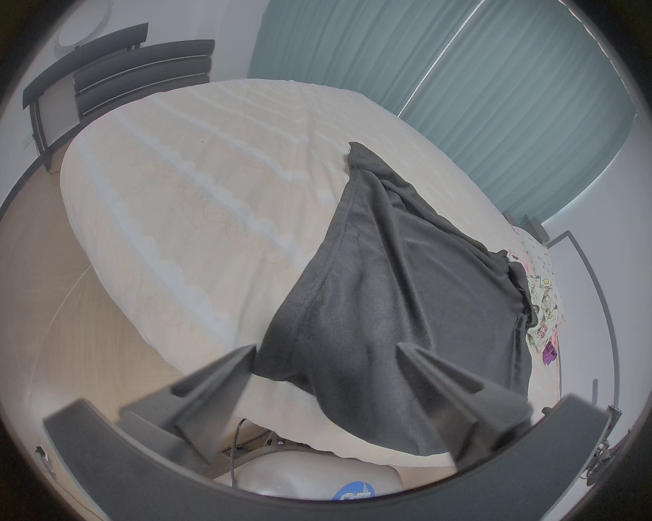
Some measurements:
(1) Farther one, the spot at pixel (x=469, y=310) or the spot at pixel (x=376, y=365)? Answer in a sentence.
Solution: Given the spot at pixel (x=469, y=310) and the spot at pixel (x=376, y=365), the farther one from the lens is the spot at pixel (x=469, y=310).
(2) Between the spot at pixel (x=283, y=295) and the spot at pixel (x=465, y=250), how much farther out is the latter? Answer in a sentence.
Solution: Relative to the spot at pixel (x=283, y=295), the spot at pixel (x=465, y=250) is further back by 0.138 m.
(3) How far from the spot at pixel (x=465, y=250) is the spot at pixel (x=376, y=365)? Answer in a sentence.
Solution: The distance of the spot at pixel (x=376, y=365) from the spot at pixel (x=465, y=250) is about 0.270 m.
